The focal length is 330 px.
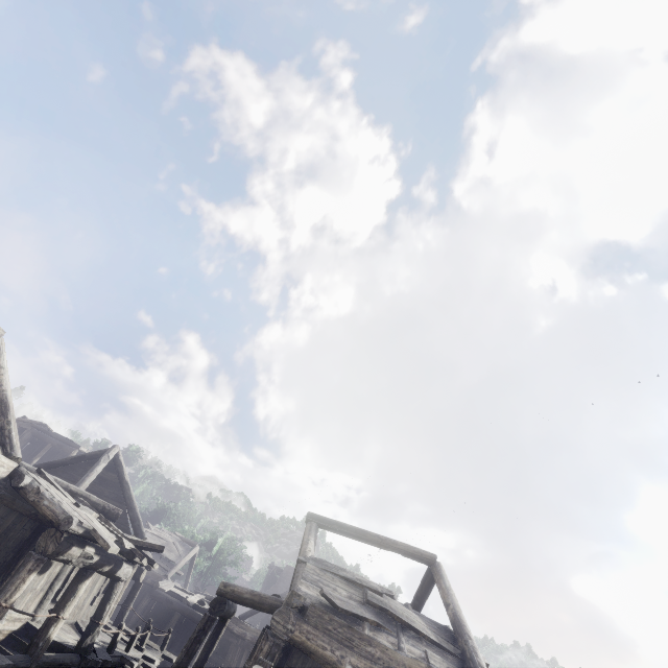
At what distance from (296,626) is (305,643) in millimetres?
342

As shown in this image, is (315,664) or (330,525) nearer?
(315,664)

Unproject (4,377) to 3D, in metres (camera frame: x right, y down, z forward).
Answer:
(-10.20, 1.34, 10.34)

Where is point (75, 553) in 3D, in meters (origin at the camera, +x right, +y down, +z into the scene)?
(-6.60, 5.61, 8.53)

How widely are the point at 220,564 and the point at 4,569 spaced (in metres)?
36.1

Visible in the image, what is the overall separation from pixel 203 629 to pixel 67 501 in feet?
19.6

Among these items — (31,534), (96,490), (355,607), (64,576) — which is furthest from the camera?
(96,490)

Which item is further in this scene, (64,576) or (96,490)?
(96,490)

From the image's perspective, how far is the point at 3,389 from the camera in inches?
394

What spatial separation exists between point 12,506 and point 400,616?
10645mm

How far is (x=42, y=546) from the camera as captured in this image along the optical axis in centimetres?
789

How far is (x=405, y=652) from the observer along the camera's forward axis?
758cm

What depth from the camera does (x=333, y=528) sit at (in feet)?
42.3

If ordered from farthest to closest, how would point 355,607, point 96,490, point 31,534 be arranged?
1. point 96,490
2. point 31,534
3. point 355,607

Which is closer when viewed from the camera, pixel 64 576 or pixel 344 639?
pixel 344 639

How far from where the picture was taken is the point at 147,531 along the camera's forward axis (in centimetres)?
2886

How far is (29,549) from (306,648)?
8527mm

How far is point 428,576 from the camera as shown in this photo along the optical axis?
12.4 meters

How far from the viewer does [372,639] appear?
7.58m

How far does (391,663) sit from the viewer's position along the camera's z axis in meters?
7.36

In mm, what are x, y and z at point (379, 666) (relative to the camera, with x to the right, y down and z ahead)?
(989, 7239, 7273)

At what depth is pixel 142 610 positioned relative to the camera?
21906 millimetres

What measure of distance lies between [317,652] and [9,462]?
29.2 feet
